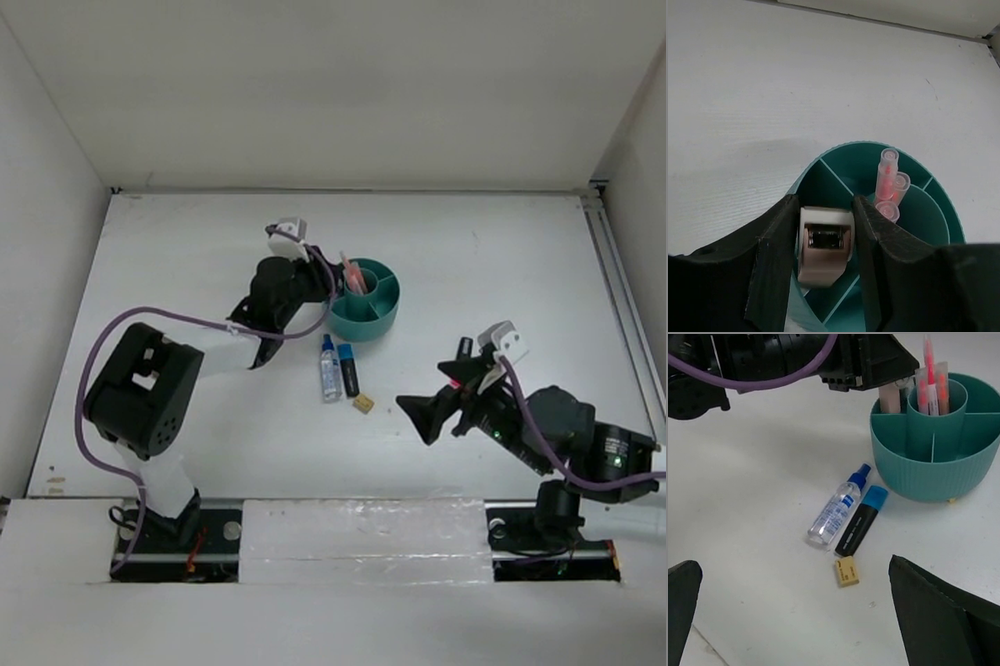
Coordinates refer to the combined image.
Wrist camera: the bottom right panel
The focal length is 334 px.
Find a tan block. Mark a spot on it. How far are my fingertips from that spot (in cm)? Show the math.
Where the fingertips would meet: pixel (794, 566), depth ~ 14.9 cm
Tan block: pixel (846, 570), depth ~ 39.6 cm
Forward = object depth - fingertip depth = 39.6 - 14.9 = 24.7 cm
Right of the fingertips ~ 5.4 cm
Down from the fingertips ~ 3.7 cm
Total distance = sqrt(forward**2 + right**2 + down**2) = sqrt(24.7**2 + 5.4**2 + 3.7**2) = 25.6 cm
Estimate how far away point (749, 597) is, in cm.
42.1
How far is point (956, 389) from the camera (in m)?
0.37
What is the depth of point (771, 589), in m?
0.42
